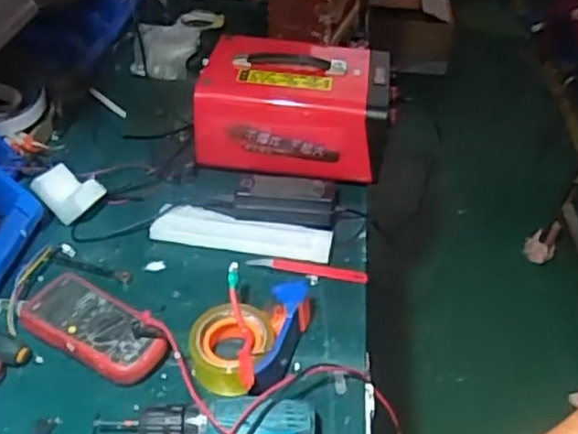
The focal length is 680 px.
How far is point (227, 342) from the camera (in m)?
0.772
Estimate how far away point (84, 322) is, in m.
0.793
